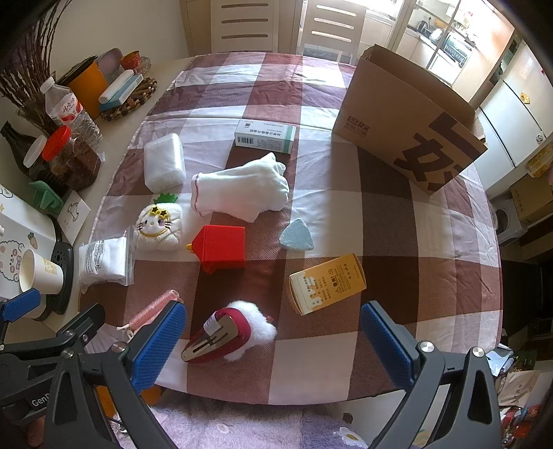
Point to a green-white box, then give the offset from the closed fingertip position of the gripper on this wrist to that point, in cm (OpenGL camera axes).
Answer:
[265,136], offset (-1.0, 19.1, -16.4)

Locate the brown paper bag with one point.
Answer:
(408, 127)

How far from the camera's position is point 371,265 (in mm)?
275

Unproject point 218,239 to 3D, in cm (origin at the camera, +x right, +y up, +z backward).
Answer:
(-5.7, 0.0, -22.3)

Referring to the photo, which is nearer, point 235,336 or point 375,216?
point 235,336

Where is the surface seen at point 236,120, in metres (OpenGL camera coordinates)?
(-0.064, 0.218, -0.342)

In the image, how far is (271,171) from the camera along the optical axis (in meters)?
0.262

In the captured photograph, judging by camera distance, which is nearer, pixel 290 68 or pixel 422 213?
pixel 422 213

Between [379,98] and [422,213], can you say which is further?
[422,213]

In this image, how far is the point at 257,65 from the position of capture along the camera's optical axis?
414 mm

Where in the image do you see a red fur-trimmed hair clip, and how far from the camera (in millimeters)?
[228, 335], 196 millimeters

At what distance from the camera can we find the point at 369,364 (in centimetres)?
23.3

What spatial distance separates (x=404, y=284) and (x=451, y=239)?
159mm

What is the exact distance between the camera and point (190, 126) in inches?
13.18

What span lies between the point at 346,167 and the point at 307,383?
12.85 inches

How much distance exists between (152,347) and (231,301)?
0.182 meters

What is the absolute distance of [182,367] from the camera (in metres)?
0.221

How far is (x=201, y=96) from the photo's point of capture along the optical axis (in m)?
0.366

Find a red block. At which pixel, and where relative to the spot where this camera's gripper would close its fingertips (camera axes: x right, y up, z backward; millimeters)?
(221,248), offset (-54, 27, -91)

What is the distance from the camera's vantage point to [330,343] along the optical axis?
242 millimetres

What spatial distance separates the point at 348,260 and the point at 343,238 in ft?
0.211

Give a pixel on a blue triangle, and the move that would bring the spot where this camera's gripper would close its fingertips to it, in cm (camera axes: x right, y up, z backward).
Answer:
(297,235), offset (2.9, 4.1, -12.8)

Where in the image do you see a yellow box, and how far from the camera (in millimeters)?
(328, 283), 218 millimeters
